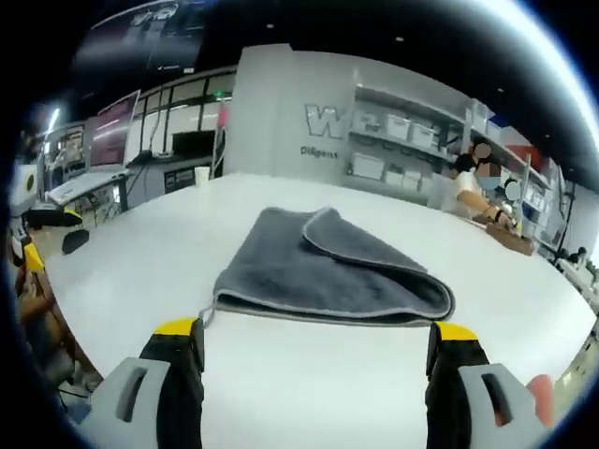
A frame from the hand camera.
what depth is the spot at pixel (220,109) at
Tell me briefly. Estimated at 7.0 feet.
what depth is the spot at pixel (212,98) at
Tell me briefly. Estimated at 8.9 feet.
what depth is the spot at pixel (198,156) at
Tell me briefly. Estimated at 7.3 feet.
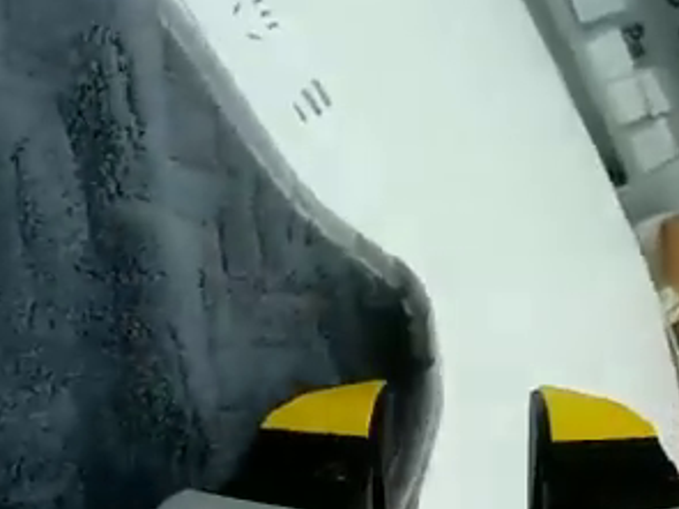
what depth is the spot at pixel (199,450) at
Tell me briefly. Estimated at 0.3 feet.
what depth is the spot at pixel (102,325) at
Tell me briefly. Estimated at 0.3 feet.
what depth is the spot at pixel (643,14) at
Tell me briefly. Estimated at 5.9 feet.
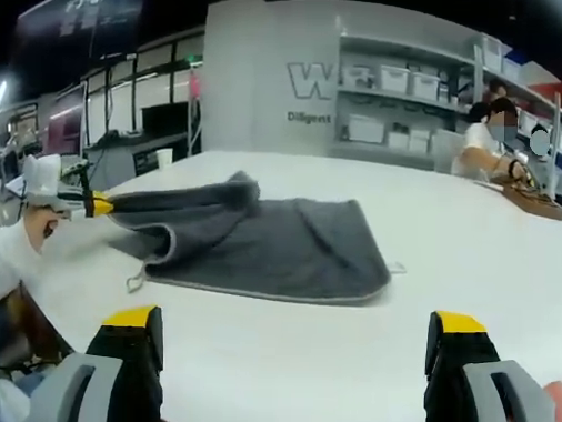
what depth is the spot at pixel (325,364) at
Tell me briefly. Estimated at 0.7 feet.
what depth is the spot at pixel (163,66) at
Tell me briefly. Estimated at 10.2 feet.
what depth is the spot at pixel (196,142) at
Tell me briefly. Estimated at 9.3 feet.
